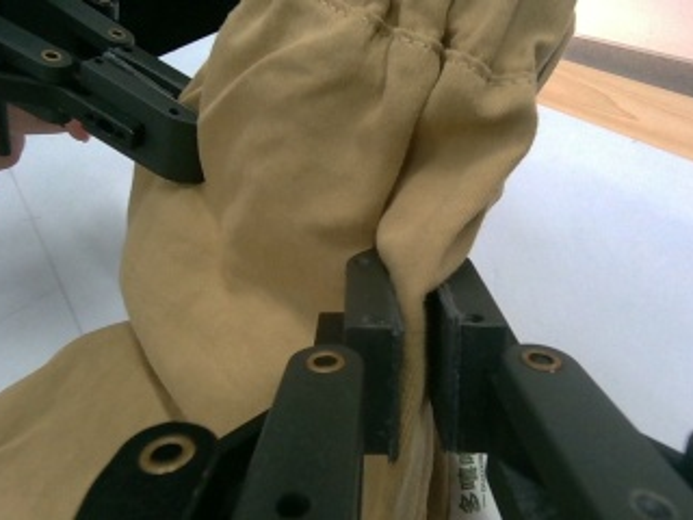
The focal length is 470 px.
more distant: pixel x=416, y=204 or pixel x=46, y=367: pixel x=46, y=367
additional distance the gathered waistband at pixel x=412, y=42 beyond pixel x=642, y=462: 0.035 metres
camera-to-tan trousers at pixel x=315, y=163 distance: 0.096 metres
